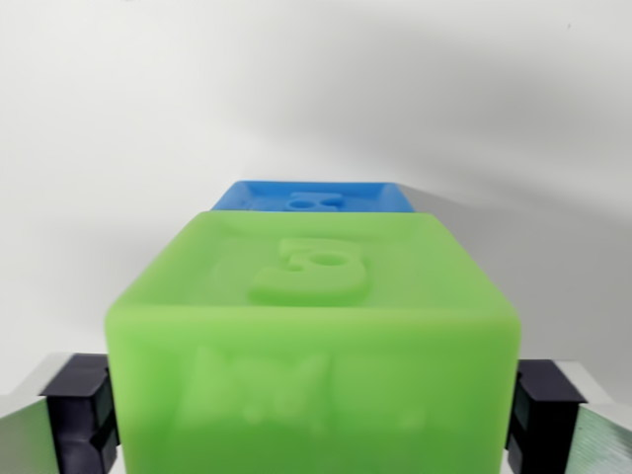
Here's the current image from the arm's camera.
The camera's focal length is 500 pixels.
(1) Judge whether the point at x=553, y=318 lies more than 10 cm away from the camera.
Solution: yes
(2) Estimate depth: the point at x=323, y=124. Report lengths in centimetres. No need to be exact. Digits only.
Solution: 16
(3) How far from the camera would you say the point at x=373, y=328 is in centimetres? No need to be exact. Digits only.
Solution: 7
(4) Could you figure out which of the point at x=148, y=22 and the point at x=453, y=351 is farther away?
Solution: point at x=148, y=22
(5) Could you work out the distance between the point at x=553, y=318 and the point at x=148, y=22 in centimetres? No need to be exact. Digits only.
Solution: 16
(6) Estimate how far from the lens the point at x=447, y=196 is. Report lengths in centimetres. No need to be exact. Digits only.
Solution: 16
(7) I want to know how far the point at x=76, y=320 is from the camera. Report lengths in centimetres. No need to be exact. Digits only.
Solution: 18
